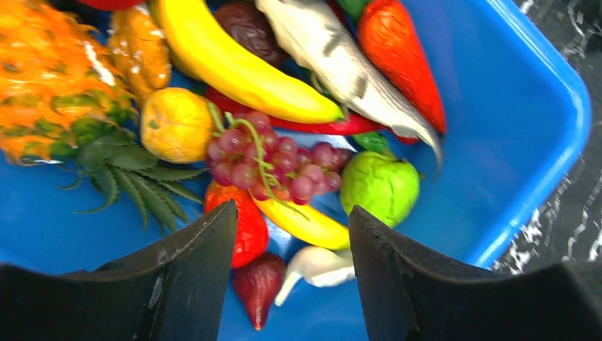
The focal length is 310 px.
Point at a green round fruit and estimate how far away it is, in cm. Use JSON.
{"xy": [380, 186], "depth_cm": 24.1}
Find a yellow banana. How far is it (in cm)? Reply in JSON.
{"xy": [241, 67], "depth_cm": 20.2}
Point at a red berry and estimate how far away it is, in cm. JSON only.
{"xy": [248, 227], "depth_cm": 24.8}
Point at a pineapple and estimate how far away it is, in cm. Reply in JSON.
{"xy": [50, 78], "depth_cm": 17.5}
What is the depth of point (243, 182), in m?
0.213
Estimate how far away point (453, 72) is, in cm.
23.7
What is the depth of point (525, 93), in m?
0.208
